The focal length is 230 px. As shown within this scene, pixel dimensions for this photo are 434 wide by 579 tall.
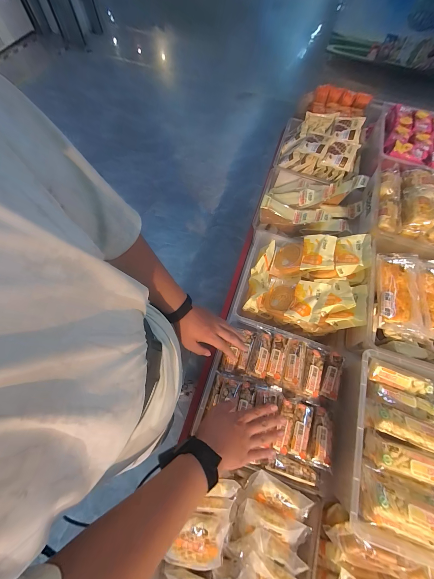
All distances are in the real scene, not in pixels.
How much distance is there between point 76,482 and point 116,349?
0.123 m

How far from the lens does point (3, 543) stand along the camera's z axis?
14.6 cm

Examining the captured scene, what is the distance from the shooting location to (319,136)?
0.809m

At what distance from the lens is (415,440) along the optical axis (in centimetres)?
38.3

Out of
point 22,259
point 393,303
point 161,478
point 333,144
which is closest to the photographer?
point 22,259

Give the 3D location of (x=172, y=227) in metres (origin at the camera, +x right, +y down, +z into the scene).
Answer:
(-0.331, -0.465, 1.716)

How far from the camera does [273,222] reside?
2.495 ft

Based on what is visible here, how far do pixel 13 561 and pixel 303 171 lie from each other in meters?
1.019

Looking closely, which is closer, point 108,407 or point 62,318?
point 62,318

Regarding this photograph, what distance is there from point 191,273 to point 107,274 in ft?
4.371

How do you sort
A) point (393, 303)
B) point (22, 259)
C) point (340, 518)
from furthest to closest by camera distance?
point (393, 303)
point (340, 518)
point (22, 259)

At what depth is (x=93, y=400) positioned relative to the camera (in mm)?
218

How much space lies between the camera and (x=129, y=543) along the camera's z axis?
0.852ft

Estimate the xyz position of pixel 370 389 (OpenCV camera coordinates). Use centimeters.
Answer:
(30.9, 20.2, 46.3)

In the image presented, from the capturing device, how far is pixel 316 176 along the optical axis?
2.733ft

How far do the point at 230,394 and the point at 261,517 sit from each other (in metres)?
0.218

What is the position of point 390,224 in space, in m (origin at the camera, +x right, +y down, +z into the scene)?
(0.451, -0.169, 0.598)

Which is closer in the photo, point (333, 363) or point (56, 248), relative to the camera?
point (56, 248)

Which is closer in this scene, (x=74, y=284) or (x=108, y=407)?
(x=74, y=284)

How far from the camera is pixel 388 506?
343 mm

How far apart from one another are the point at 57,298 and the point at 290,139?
1.002 meters

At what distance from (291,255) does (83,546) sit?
68.1 cm

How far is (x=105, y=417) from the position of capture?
22.6 cm
